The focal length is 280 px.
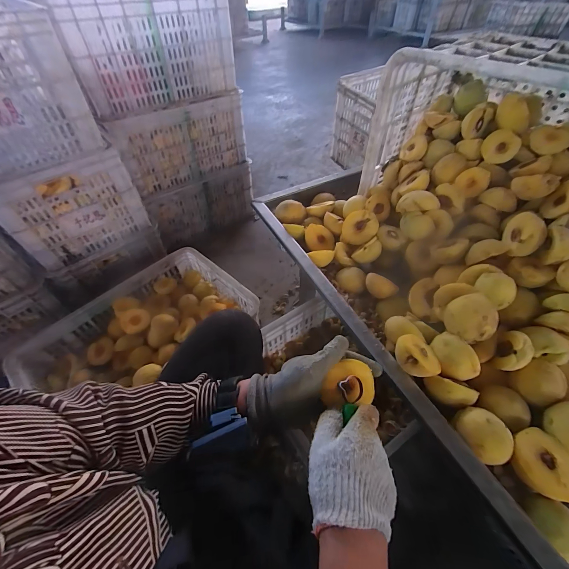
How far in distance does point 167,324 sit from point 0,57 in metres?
0.628

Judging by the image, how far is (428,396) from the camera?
1.347 feet

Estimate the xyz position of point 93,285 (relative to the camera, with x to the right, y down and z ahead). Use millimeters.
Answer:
(-630, 4, 923)

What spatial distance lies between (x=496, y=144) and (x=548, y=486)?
1.959 ft

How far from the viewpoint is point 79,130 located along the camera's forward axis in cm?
68.5

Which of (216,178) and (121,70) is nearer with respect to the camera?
(121,70)

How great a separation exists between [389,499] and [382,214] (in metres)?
0.547

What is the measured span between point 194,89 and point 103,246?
61.6 cm

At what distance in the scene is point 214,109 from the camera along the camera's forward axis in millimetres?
1020

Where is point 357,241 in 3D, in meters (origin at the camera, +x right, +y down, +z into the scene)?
(0.163, -0.095, 0.617)

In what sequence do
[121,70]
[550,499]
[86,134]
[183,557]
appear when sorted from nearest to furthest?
1. [183,557]
2. [550,499]
3. [86,134]
4. [121,70]

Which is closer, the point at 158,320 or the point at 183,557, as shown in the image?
the point at 183,557

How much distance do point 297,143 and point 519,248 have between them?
1.834 meters

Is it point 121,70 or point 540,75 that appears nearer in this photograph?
point 540,75

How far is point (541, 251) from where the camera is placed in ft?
1.562

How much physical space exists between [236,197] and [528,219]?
3.553 ft

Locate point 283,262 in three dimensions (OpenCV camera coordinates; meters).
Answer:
(-0.005, -0.095, 1.222)

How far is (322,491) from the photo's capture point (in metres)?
0.255

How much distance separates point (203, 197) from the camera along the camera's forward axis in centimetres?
120.4

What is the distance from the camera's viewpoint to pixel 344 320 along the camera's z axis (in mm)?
488

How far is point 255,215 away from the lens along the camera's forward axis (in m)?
1.404

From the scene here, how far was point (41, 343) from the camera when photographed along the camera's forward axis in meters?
0.706

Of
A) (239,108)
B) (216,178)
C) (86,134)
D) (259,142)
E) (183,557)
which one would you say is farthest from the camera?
(259,142)
